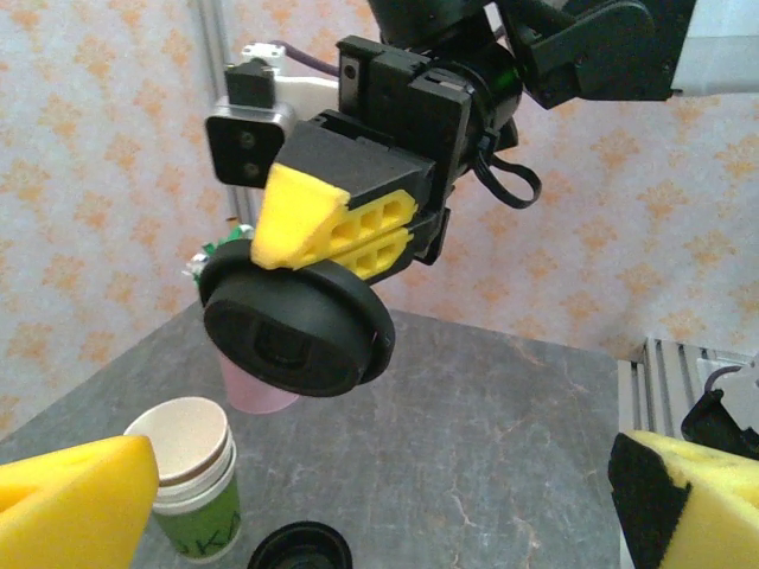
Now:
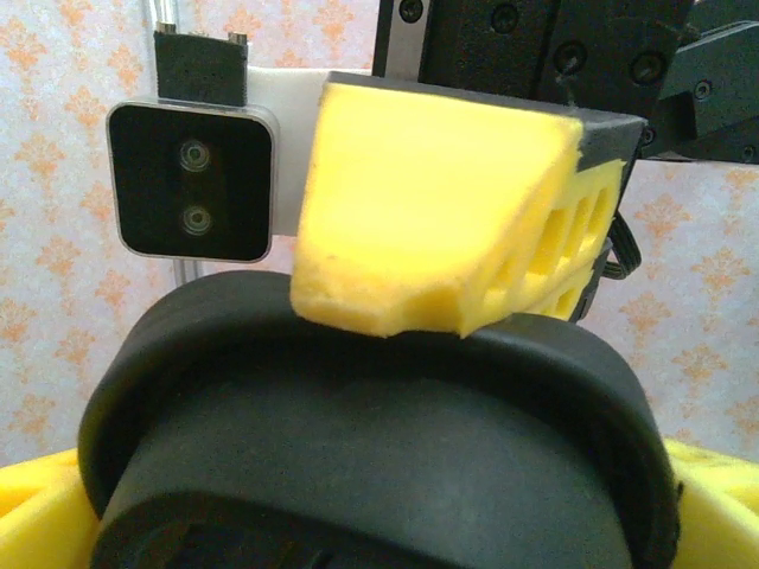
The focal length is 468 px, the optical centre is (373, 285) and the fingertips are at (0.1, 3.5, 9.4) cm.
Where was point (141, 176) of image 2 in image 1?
[223, 149]
